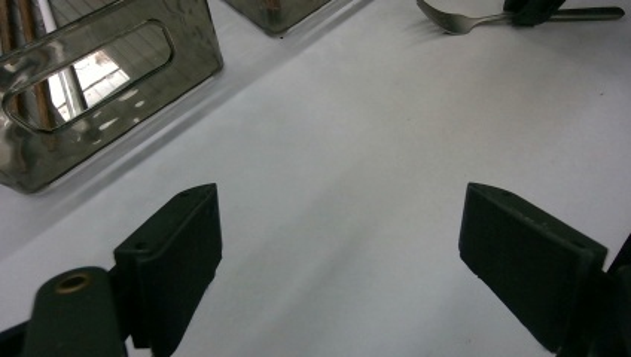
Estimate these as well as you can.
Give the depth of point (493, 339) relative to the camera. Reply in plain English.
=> In camera coordinates, point (493, 339) has a depth of 6.5in.
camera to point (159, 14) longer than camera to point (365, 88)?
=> Nope
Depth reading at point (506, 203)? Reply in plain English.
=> The camera depth at point (506, 203) is 3.2in.
